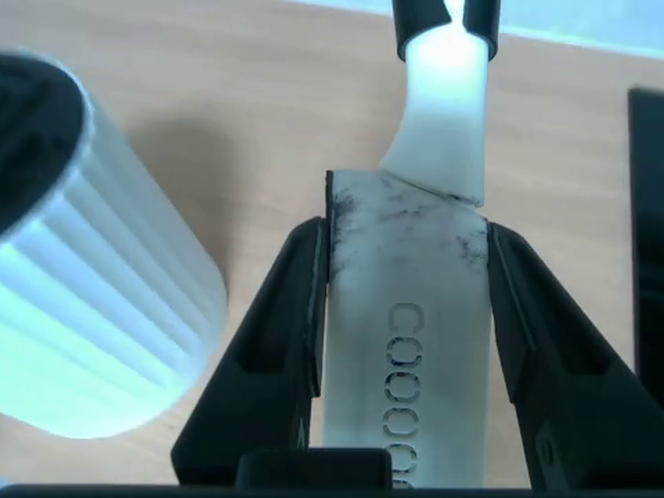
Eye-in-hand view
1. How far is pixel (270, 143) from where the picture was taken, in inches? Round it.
roughly 20 inches
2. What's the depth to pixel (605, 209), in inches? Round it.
roughly 16 inches
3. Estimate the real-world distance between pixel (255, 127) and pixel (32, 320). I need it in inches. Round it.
roughly 14 inches
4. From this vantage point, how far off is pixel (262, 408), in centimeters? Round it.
roughly 7 centimeters
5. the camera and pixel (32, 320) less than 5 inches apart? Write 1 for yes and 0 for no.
0
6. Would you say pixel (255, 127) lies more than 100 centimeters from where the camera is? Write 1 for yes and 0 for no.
0
